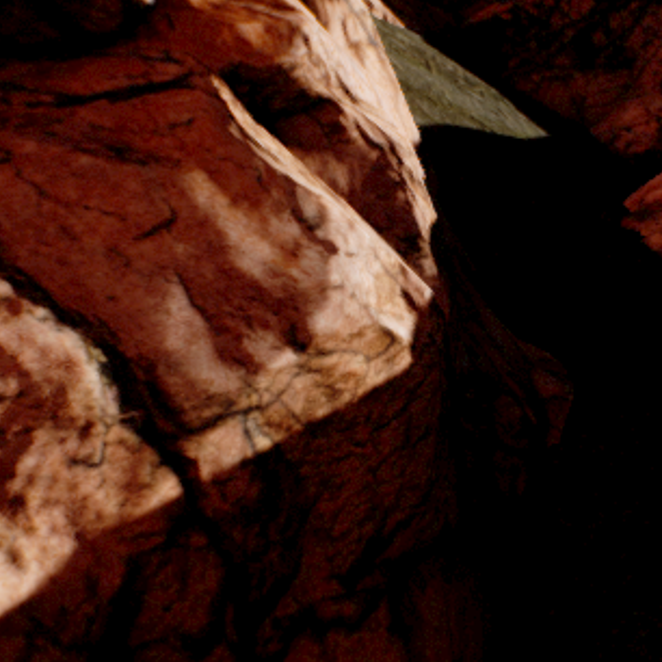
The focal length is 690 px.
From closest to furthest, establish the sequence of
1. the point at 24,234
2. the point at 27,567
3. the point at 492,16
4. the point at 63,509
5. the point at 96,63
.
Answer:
the point at 27,567 < the point at 63,509 < the point at 24,234 < the point at 96,63 < the point at 492,16

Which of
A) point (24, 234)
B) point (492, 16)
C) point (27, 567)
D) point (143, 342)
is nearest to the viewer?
point (27, 567)

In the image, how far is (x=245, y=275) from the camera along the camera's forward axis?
23.5 feet

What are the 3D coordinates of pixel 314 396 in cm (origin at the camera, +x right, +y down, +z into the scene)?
(-10, 67, 695)

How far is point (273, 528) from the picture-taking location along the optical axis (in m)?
6.70

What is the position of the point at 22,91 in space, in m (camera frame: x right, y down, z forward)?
(-3.34, -2.66, 8.69)

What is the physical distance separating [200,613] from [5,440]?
2.12 metres

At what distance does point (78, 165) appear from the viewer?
25.4 ft

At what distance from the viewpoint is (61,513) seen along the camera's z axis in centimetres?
579

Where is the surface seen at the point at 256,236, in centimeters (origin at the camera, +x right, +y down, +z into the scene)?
(-70, -95, 748)

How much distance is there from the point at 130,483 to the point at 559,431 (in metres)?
6.75

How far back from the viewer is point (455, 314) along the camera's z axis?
30.1 feet

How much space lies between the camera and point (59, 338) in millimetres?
6334

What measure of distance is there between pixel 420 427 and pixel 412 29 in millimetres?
22482

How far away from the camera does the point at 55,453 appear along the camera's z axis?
591cm

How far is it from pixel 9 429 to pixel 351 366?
3008mm

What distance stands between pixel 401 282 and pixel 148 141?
311cm

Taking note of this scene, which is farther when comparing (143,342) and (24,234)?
(24,234)

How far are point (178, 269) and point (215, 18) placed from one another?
14.2 ft

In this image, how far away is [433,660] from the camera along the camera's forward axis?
7.33 metres

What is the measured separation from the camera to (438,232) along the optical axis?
980 centimetres

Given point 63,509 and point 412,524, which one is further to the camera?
point 412,524

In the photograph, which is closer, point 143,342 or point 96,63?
point 143,342
